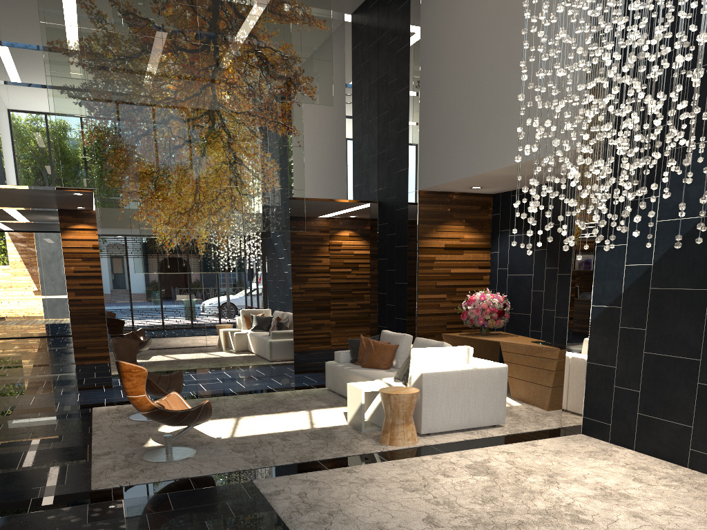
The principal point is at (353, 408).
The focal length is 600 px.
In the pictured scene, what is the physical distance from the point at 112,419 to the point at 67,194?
4.04 m

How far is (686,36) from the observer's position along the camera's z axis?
377 cm

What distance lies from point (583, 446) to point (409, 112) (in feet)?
18.8

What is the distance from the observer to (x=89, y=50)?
7.10 m

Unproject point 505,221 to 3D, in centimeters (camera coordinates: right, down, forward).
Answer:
(227, -279, 889)

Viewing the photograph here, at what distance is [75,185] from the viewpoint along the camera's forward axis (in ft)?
26.6

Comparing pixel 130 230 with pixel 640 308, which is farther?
pixel 130 230

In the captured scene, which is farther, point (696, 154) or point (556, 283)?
point (556, 283)

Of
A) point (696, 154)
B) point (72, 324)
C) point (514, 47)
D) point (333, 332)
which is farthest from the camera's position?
point (333, 332)

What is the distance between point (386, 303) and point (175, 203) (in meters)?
3.70

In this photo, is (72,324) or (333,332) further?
(333,332)

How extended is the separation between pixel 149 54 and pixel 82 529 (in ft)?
20.5

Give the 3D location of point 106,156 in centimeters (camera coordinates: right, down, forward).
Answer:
(-306, -312, 739)

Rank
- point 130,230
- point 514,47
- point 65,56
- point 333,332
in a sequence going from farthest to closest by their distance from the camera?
1. point 333,332
2. point 130,230
3. point 65,56
4. point 514,47

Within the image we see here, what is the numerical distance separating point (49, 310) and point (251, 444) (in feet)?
43.4

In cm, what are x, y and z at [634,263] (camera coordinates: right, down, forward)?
(250, -128, 530)

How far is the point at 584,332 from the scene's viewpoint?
5.92 meters

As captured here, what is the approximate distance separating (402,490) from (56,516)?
247cm

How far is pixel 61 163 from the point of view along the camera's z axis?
23.7ft

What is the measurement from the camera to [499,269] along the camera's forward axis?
913cm

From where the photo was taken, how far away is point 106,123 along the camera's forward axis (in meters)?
7.31

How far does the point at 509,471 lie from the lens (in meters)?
4.95

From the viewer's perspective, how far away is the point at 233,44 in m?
7.69
